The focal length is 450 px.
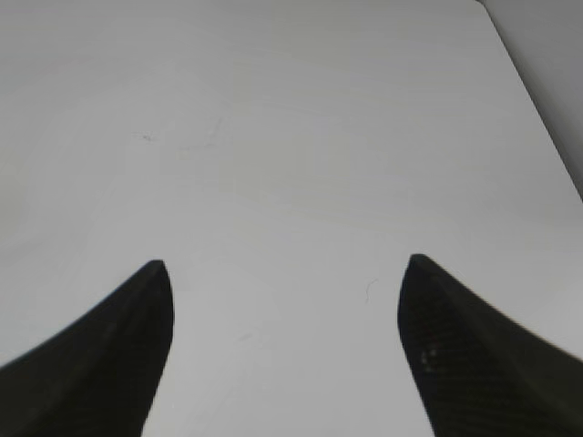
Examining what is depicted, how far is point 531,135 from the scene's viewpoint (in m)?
0.453

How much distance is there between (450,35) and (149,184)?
1.319 feet

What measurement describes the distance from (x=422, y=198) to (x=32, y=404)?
1.232ft

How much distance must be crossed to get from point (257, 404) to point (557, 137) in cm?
41.0

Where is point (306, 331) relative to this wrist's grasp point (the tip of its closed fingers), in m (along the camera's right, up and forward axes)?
(0.011, -0.070, 0.207)

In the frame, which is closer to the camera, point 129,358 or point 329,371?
point 129,358

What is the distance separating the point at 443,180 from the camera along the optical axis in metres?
0.416

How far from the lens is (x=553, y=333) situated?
0.332m

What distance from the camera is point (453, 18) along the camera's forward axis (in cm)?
57.5

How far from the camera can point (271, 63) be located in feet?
1.688

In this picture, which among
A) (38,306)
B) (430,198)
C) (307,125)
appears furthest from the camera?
(307,125)

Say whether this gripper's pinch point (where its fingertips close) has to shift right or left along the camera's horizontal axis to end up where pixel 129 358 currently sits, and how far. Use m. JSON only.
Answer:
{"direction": "left", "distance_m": 0.031}

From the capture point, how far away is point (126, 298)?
9.4 centimetres

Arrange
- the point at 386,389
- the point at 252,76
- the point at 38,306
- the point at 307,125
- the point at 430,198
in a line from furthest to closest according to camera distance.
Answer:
the point at 252,76 → the point at 307,125 → the point at 430,198 → the point at 38,306 → the point at 386,389

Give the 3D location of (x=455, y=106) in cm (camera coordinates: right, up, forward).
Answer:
(17.1, 10.1, 47.7)

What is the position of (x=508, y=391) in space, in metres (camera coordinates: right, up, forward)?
(0.034, -0.030, 0.072)

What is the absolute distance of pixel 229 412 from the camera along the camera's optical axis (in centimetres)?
29.6

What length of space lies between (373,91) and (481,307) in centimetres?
42.3

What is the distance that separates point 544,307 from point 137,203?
342 mm

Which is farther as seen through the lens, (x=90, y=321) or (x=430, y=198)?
(x=430, y=198)

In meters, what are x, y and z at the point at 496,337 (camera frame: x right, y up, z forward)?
(0.037, -0.025, 0.082)

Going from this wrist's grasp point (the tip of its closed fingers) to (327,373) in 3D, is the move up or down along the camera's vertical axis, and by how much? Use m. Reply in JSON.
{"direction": "down", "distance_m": 0.094}

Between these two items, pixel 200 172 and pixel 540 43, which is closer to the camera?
pixel 200 172

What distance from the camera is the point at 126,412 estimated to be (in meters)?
0.088

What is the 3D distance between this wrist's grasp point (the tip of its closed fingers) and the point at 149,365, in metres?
0.039

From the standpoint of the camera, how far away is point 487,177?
0.419m

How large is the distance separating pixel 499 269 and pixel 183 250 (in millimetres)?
257
